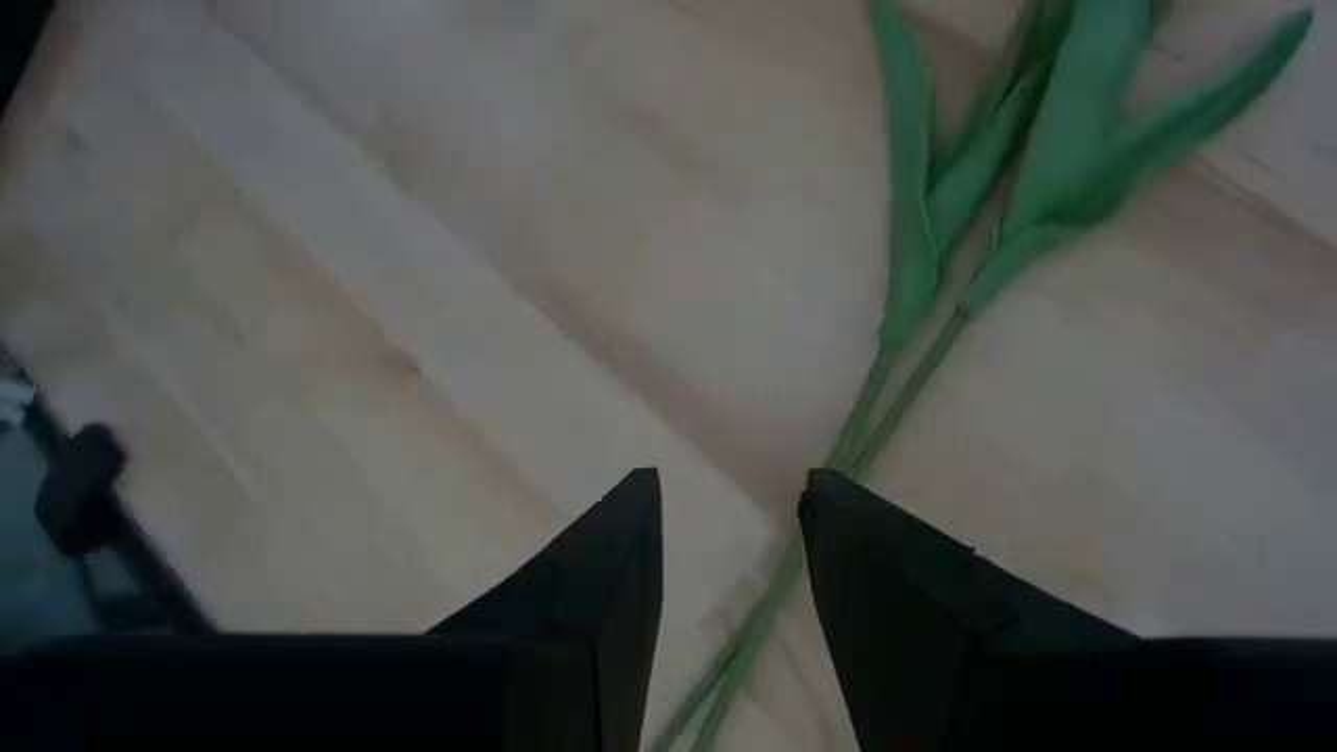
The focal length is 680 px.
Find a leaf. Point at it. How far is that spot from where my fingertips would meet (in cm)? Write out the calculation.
Where the fingertips would meet: pixel (740, 495), depth ≈ 10.9 cm
Leaf: pixel (1074, 128), depth ≈ 17.2 cm
Forward = object depth - fingertip depth = 17.2 - 10.9 = 6.3 cm
Right of the fingertips ≈ 9.2 cm
Down from the fingertips ≈ -8.3 cm
Total distance = sqrt(forward^2 + right^2 + down^2) = sqrt(6.3^2 + 9.2^2 + (-8.3)^2) = 13.9 cm
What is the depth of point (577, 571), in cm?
6.9
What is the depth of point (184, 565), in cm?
28.3
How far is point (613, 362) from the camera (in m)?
0.218
